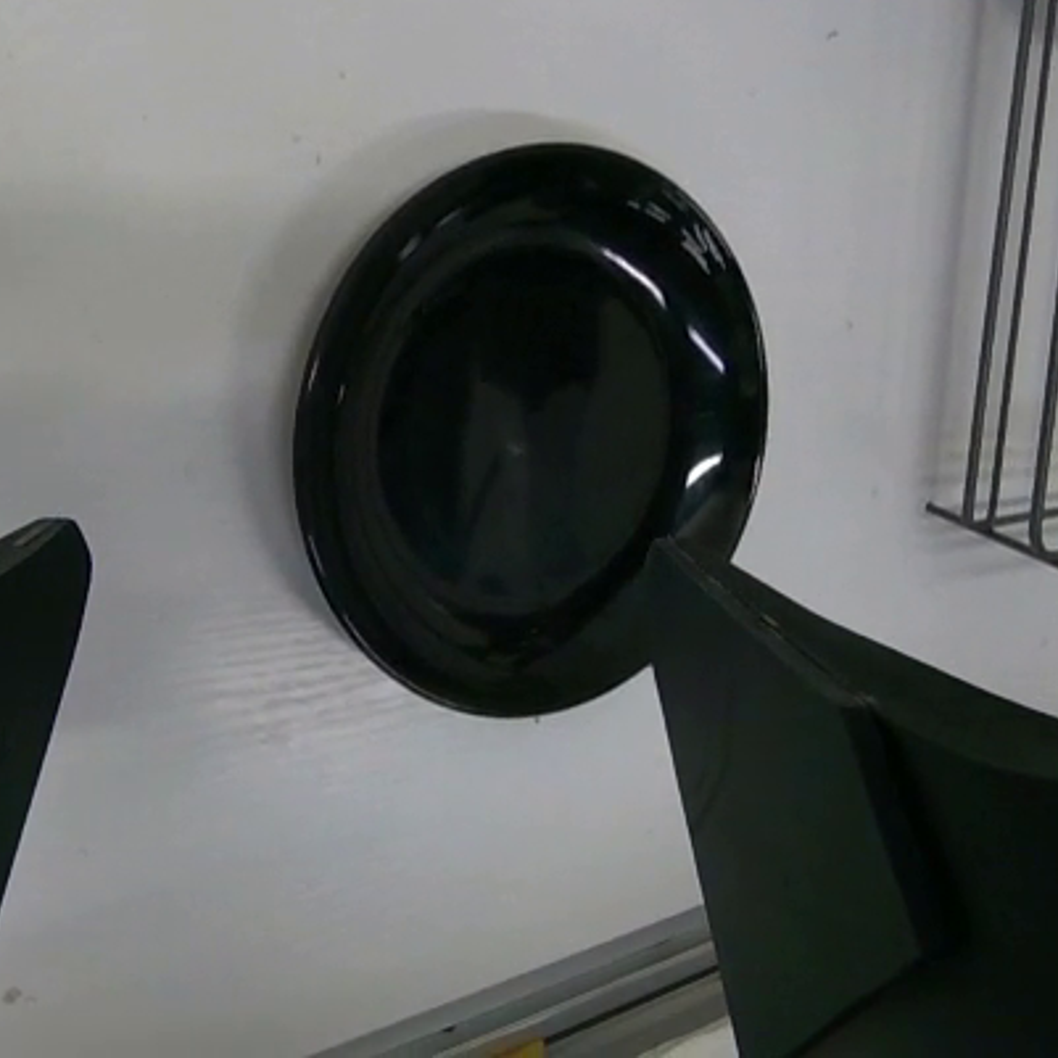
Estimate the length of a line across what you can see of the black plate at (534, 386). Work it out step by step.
Actual size ≈ 14.6 cm
Edges: (360, 643), (696, 205)
Apparent size = √((696 - 360)² + (643 - 205)²) = 552 px
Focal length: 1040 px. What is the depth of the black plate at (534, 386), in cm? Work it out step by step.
Depth = focal length × actual size / apparent size = 1040 × 14.6 / 552 = 27.5 cm
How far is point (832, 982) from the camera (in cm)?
8.5
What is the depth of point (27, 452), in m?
0.22
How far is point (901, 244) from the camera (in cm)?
35.1
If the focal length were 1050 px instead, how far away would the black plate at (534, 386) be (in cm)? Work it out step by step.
Depth = focal length × actual size / apparent size = 1050 × 14.6 / 552 = 27.8 cm
